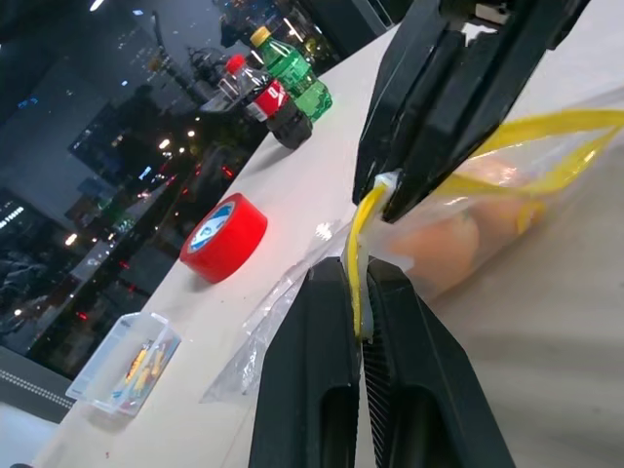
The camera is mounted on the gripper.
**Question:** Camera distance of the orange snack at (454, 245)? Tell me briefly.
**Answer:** It's 16.2 cm away.

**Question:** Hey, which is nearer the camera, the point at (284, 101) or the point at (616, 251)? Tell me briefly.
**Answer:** The point at (616, 251), by the look of it.

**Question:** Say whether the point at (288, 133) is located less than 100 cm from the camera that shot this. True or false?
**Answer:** True

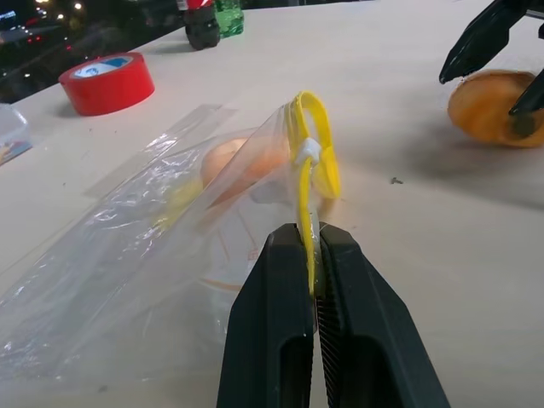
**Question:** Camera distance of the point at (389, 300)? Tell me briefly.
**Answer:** It's 6.5 cm away.

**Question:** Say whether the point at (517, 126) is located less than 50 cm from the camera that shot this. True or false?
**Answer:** True

